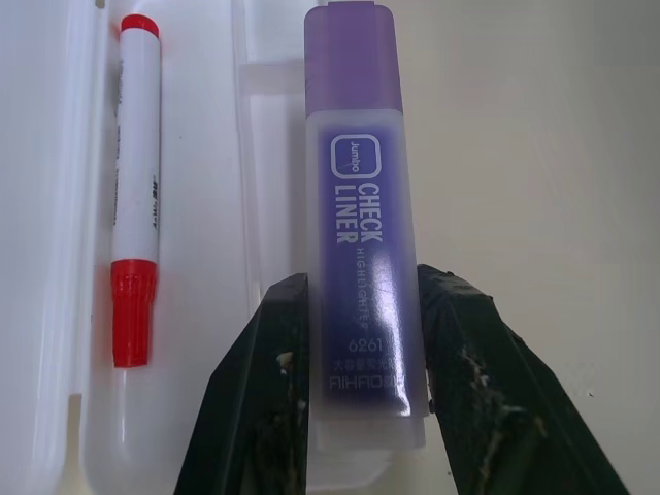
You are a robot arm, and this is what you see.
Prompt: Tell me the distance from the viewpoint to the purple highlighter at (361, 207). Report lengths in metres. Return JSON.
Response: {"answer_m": 0.093}

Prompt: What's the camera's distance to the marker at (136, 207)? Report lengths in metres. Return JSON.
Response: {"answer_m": 0.140}

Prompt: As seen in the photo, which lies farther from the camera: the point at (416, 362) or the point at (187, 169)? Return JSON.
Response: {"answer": "point at (187, 169)"}

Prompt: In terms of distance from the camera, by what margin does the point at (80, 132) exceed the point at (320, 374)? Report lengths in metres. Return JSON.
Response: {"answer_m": 0.067}

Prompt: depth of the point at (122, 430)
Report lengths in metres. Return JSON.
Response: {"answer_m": 0.130}

